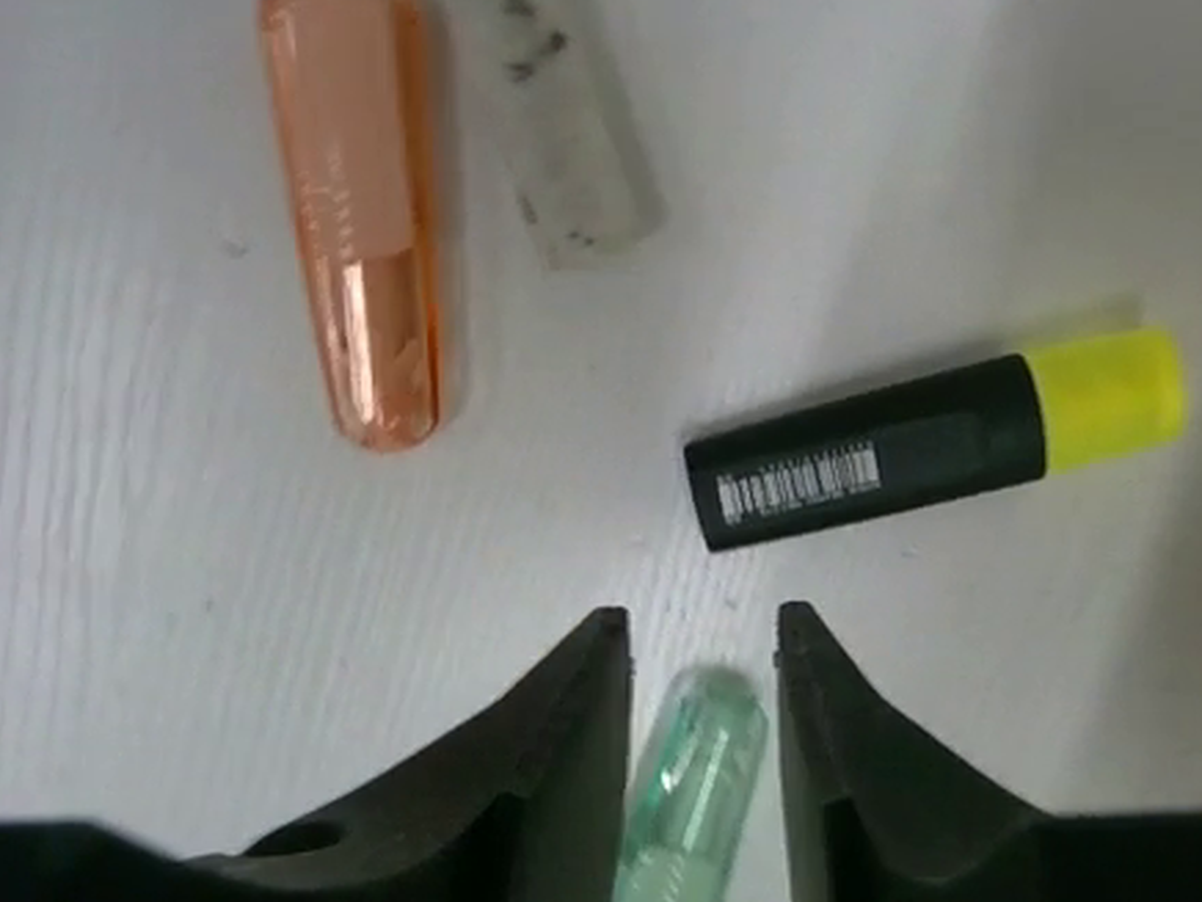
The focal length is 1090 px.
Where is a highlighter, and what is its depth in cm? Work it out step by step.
Pixel: (1032, 412)
Endpoints: (693, 504), (1183, 374)
Size in pixels = √((1183 - 693)² + (504 - 374)²) = 507 px
Physical size ≈ 10.7 cm
Distance from the camera = focal length × physical size / size in pixels = 1090 × 10.7 / 507 = 23.0 cm
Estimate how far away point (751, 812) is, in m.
0.248
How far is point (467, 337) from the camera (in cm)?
21.4
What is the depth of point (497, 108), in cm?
19.6
